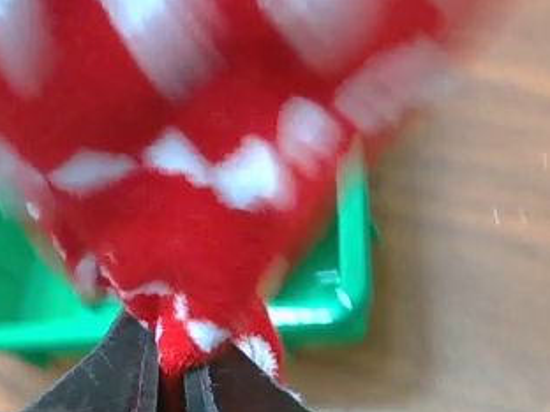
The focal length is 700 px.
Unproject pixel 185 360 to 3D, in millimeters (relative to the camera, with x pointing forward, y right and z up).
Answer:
(98, -13, -22)

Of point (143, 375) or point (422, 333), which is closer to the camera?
point (143, 375)

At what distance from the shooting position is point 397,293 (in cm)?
35.4

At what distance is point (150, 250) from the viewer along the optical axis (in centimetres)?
9.6

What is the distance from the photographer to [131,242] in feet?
0.317

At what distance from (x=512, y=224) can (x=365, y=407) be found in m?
0.114

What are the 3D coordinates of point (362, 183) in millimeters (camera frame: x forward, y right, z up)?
(323, 39, 10)

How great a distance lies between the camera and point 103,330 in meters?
0.326

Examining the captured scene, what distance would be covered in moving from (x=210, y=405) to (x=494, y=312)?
0.895 ft

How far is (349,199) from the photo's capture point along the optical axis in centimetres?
31.6

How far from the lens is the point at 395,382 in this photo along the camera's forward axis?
0.331 meters

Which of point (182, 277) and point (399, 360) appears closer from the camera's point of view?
point (182, 277)

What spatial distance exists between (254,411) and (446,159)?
318 mm

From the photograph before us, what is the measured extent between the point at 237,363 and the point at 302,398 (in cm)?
25.3

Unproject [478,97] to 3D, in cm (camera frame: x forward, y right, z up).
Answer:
(39.7, 10.9, 5.9)

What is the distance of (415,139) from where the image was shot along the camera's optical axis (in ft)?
1.300

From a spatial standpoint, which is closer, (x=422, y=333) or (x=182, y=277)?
(x=182, y=277)

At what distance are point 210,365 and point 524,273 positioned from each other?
10.63 inches

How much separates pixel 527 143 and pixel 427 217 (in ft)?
0.206

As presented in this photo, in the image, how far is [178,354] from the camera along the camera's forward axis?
0.098 metres

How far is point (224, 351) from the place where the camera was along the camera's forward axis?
104 mm
